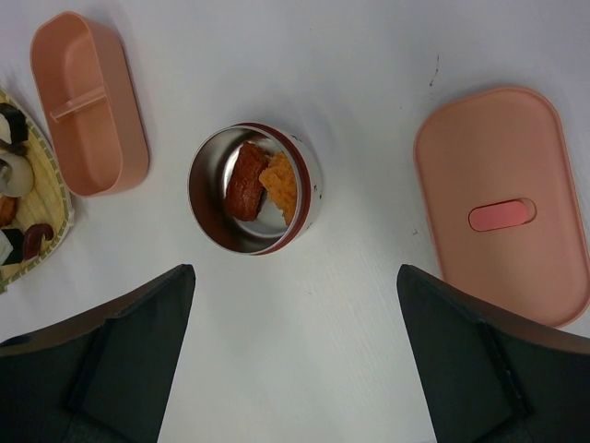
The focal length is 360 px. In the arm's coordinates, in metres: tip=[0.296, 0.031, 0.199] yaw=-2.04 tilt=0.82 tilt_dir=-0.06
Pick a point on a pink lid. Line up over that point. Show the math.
Pink lid: pixel (492, 165)
Going straight down, the gripper lands at: (382, 220)
Gap right in the image ≈ 0.085 m
Gap up in the image ≈ 0.047 m
Image right, in the arm's axes = (cos(yaw), sin(yaw)) = (cos(-2.04), sin(-2.04)) = (-0.452, -0.892)
Image up, in the arm's axes = (-sin(yaw), cos(yaw)) = (0.892, -0.452)
Move = gap right × image right + gap up × image up = 0.085 × (-0.452, -0.892) + 0.047 × (0.892, -0.452) = (0.004, -0.097) m
Goal = tip + move = (0.296, 0.031) + (0.004, -0.097) = (0.300, -0.066) m
Distance to move = √(0.004² + (-0.097)²) = 0.097 m
Already lined up (within 0.02 m)? 0.097 ≥ 0.02, so no
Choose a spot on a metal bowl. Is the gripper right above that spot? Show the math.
Metal bowl: pixel (263, 235)
Going straight down, the gripper lands at: (382, 220)
Gap right in the image ≈ -0.114 m
Gap up in the image ≈ -0.019 m
Image right, in the arm's axes = (cos(yaw), sin(yaw)) = (cos(-2.04), sin(-2.04)) = (-0.452, -0.892)
Image up, in the arm's axes = (-sin(yaw), cos(yaw)) = (0.892, -0.452)
Move = gap right × image right + gap up × image up = -0.114 × (-0.452, -0.892) + (-0.019) × (0.892, -0.452) = (0.035, 0.110) m
Goal = tip + move = (0.296, 0.031) + (0.035, 0.110) = (0.331, 0.141) m
Distance to move = √(0.035² + 0.110²) = 0.115 m
Lined up (within 0.02 m)? 0.115 ≥ 0.02, so no
